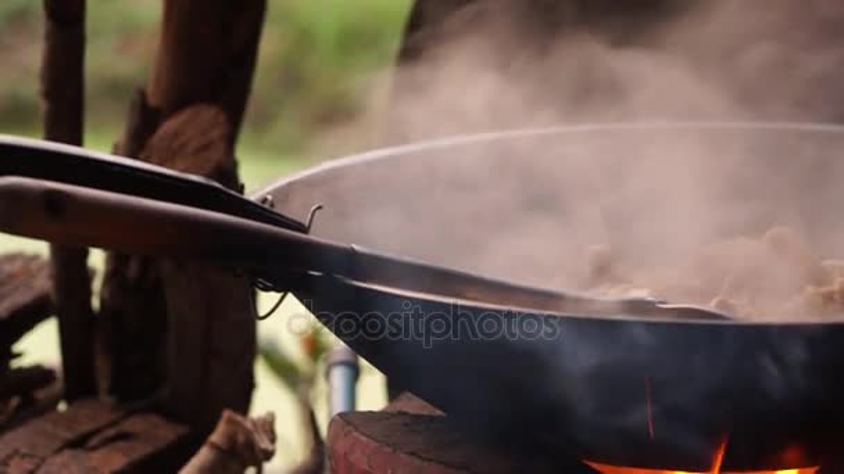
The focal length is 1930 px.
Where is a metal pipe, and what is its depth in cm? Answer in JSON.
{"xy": [342, 380], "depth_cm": 135.9}
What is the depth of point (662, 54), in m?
1.655
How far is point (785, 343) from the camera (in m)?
0.985
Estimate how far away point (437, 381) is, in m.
1.085
